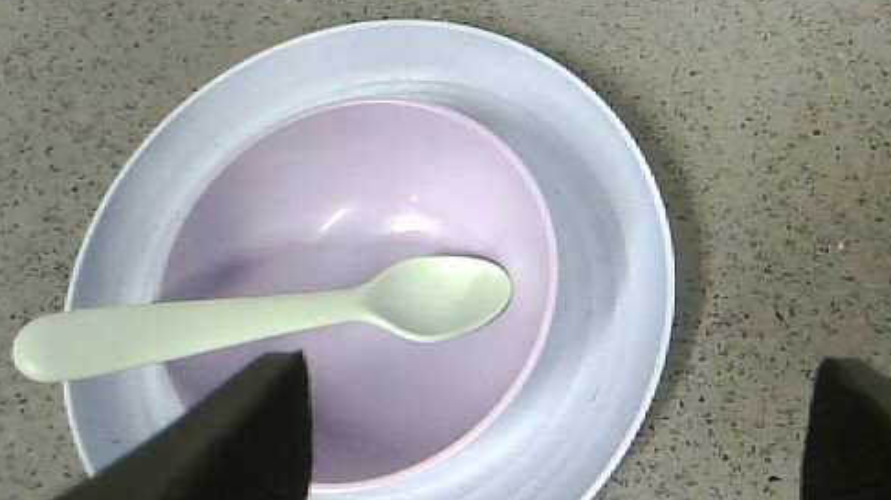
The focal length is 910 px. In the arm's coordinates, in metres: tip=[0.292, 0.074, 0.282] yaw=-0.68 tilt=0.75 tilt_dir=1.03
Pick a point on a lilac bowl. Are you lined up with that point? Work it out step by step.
Lilac bowl: pixel (365, 185)
Spot straight below the gripper: (629, 497)
Error right in the image ≈ -0.100 m
Error up in the image ≈ 0.112 m
Image right, in the arm's axes = (cos(yaw), sin(yaw)) = (cos(-0.68), sin(-0.68)) = (0.778, -0.629)
Image up, in the arm's axes = (-sin(yaw), cos(yaw)) = (0.629, 0.778)
Move = error right * image right + error up * image up = -0.100 * (0.778, -0.629) + 0.112 * (0.629, 0.778) = (-0.007, 0.150) m
Target = tip + move = (0.292, 0.074) + (-0.007, 0.150) = (0.285, 0.224) m
Distance to move = sqrt((-0.007)^2 + 0.150^2) = 0.150 m
Lined up (within 0.02 m)? 0.150 >= 0.02, so no
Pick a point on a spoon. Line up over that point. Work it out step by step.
Spoon: pixel (426, 297)
Spot straight below the gripper: (629, 497)
Error right in the image ≈ -0.073 m
Error up in the image ≈ 0.067 m
Image right, in the arm's axes = (cos(yaw), sin(yaw)) = (cos(-0.68), sin(-0.68)) = (0.778, -0.629)
Image up, in the arm's axes = (-sin(yaw), cos(yaw)) = (0.629, 0.778)
Move = error right * image right + error up * image up = -0.073 * (0.778, -0.629) + 0.067 * (0.629, 0.778) = (-0.015, 0.098) m
Target = tip + move = (0.292, 0.074) + (-0.015, 0.098) = (0.277, 0.172) m
Distance to move = sqrt((-0.015)^2 + 0.098^2) = 0.099 m
Lined up to begin with (within 0.02 m)? 0.099 >= 0.02, so no
